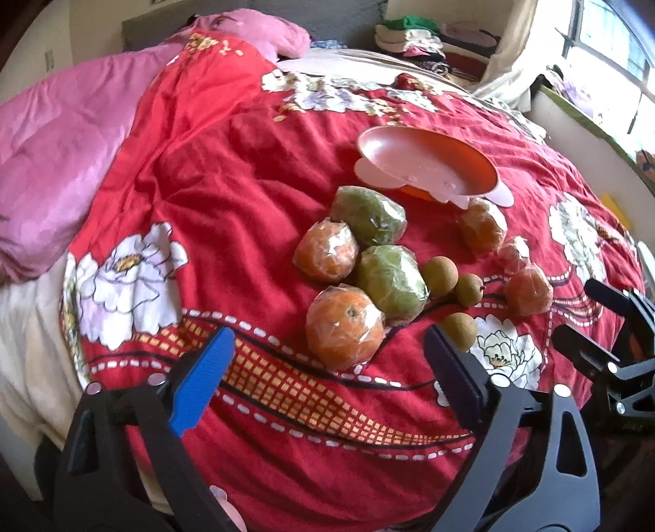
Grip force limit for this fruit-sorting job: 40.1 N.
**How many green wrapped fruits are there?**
There are two green wrapped fruits.

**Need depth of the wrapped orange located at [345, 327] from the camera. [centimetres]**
11.3 centimeters

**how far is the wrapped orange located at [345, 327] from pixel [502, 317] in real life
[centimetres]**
13.1 centimeters

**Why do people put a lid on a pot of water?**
A lid traps heat so the water boils faster.

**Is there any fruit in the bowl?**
No

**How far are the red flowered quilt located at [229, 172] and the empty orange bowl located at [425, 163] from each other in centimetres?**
21.2 centimeters

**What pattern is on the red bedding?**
It has large white flowers with yellow centres.

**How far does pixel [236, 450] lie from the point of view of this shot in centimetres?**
9.8 centimeters

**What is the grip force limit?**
40.1 N

